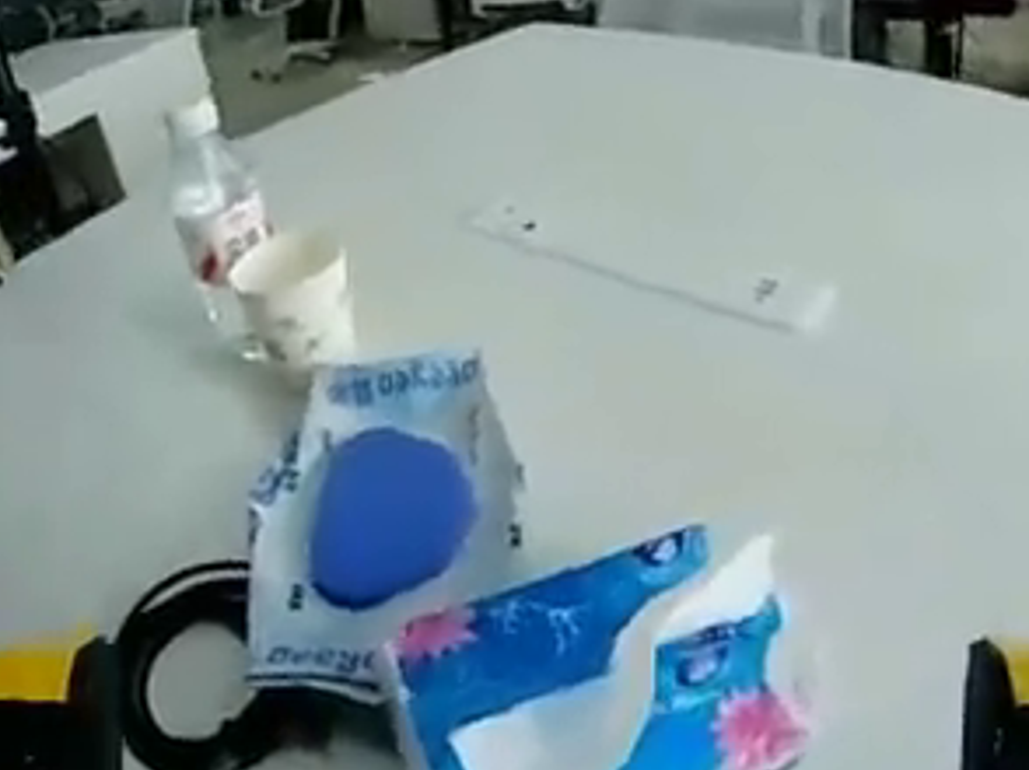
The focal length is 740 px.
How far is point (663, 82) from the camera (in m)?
0.878
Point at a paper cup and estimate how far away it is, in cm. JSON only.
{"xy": [295, 288], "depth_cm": 40.7}
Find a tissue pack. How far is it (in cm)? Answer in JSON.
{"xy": [582, 708], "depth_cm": 20.0}
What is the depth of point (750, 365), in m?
0.427
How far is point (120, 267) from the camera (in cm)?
65.1
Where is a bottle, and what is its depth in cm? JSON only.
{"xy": [218, 201], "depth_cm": 43.1}
